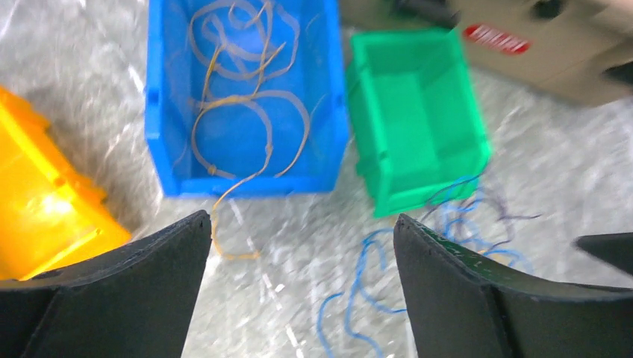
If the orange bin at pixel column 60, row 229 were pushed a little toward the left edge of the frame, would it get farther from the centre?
yes
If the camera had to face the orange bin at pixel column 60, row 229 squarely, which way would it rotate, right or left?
left
